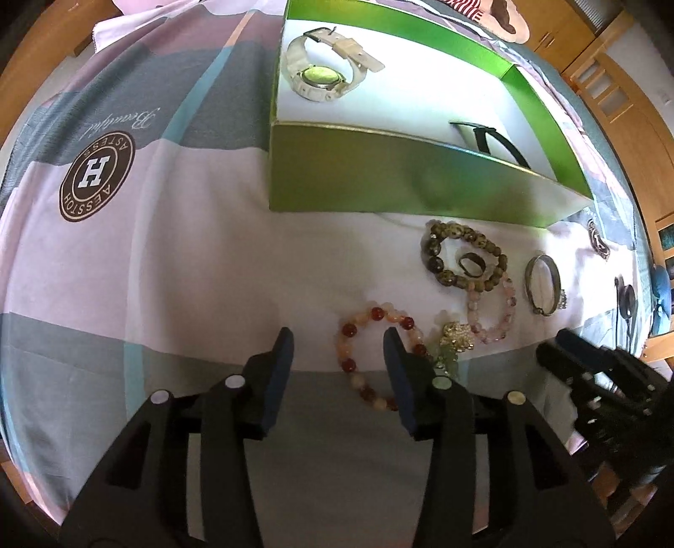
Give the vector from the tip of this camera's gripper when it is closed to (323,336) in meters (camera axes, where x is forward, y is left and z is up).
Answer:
(0.006, 0.007, -0.002)

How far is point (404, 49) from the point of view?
0.655ft

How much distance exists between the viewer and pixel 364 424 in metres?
0.128

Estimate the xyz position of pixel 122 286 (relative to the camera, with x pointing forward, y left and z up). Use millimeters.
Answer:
(115, 127, -11)

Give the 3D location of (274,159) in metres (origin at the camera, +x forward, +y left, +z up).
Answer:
(0.100, 0.026, 0.045)

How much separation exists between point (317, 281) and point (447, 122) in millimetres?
205

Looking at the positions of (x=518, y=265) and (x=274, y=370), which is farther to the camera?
(x=518, y=265)

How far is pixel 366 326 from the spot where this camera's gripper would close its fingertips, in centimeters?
2.1

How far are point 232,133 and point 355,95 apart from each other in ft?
0.367

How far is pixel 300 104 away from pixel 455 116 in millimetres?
162

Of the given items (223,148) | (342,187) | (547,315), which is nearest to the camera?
(342,187)

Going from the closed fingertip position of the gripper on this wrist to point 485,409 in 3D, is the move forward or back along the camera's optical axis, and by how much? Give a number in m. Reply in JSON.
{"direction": "back", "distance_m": 0.064}

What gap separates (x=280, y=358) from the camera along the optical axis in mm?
94

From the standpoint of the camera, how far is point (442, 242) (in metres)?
0.170

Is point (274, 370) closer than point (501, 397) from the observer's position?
Yes

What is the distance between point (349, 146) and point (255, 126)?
0.340ft

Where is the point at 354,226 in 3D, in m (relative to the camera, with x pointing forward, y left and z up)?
(0.157, -0.011, 0.025)

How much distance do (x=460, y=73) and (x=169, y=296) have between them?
1.200ft

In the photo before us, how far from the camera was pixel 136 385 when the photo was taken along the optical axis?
0.338 ft

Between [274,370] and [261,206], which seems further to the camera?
[261,206]

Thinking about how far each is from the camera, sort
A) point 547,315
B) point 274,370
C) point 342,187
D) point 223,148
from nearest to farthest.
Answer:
point 274,370
point 342,187
point 223,148
point 547,315

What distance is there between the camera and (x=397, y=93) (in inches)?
8.06

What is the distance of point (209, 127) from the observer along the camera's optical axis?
152 millimetres

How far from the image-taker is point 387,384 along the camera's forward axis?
0.137 metres

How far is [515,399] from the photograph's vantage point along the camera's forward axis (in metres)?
0.061

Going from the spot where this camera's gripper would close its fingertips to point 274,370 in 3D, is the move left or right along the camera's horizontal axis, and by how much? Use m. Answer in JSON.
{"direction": "left", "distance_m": 0.022}

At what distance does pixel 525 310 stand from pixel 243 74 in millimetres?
322
